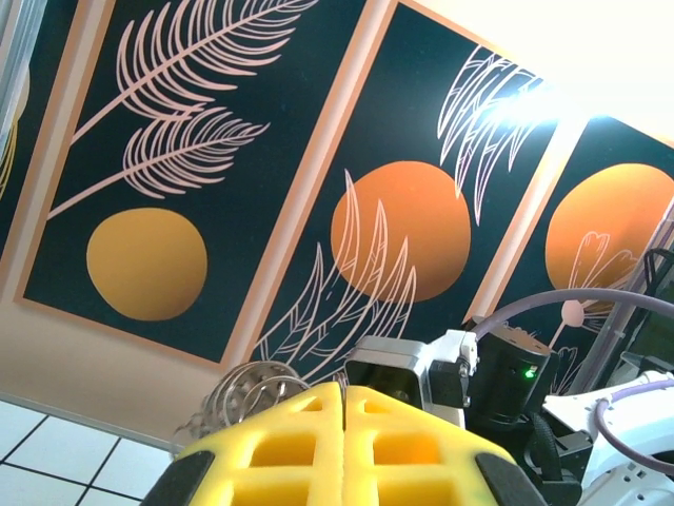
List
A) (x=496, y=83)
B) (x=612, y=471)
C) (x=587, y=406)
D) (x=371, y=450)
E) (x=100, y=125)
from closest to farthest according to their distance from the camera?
1. (x=371, y=450)
2. (x=587, y=406)
3. (x=612, y=471)
4. (x=100, y=125)
5. (x=496, y=83)

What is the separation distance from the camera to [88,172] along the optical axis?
595 millimetres

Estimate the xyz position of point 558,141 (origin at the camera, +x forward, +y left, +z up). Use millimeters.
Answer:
(655, -355, 180)

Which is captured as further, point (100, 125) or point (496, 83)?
point (496, 83)

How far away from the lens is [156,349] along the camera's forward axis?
0.655 m

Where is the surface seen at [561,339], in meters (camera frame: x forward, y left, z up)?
(0.731, -0.401, -0.149)

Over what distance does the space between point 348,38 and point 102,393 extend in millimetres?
661

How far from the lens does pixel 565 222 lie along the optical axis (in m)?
0.686

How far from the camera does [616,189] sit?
2.238ft

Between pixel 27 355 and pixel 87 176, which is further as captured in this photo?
pixel 27 355

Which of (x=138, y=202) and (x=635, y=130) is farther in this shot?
(x=635, y=130)

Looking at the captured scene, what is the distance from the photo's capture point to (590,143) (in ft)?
2.170

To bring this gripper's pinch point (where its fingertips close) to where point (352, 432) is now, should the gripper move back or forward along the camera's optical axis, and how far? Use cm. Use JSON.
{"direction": "back", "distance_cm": 2.4}

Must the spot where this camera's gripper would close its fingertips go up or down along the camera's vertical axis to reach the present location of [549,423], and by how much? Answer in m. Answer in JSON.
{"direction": "down", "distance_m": 0.105}

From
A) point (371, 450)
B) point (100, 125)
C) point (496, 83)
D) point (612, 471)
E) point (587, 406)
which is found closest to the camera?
point (371, 450)

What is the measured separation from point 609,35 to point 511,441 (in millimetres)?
644

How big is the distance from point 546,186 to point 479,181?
11.3 cm

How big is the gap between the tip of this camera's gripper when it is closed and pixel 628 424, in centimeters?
37.6

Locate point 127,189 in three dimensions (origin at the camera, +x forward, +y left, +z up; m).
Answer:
(0.605, 0.303, 0.097)

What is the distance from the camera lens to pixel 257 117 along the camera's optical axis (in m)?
0.603

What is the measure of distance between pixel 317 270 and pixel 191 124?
284 millimetres

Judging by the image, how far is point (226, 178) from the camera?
24.29 inches

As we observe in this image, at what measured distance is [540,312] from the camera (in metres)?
0.714

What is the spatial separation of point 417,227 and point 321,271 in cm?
16.7

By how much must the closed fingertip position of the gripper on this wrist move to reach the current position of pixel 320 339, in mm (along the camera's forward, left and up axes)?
(592, 25, -105)

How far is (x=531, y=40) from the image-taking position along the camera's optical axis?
618 mm

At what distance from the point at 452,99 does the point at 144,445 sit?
678mm
